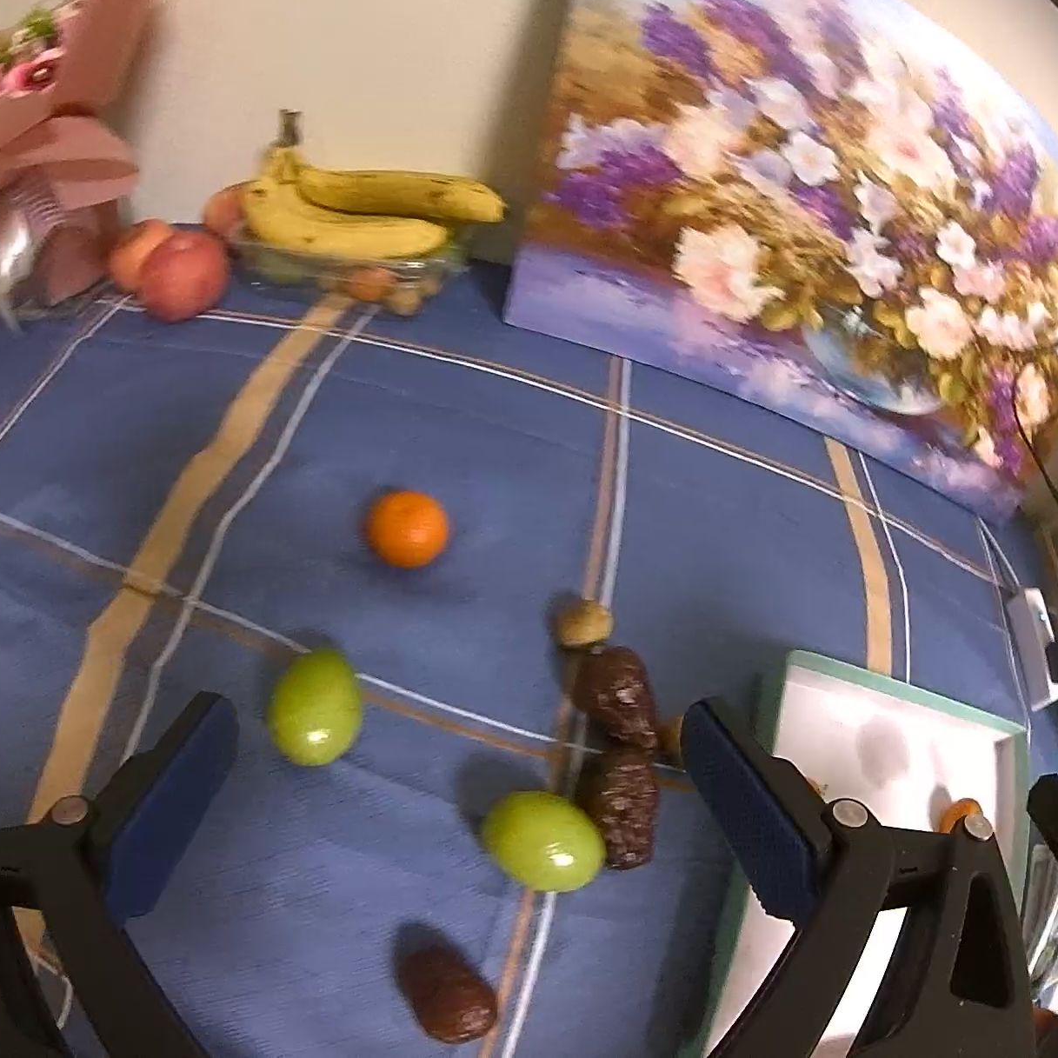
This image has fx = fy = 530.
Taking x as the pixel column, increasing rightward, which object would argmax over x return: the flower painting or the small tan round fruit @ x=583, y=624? the flower painting
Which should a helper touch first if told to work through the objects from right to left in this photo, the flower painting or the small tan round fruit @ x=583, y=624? the flower painting
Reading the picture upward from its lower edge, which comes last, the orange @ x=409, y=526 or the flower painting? the flower painting
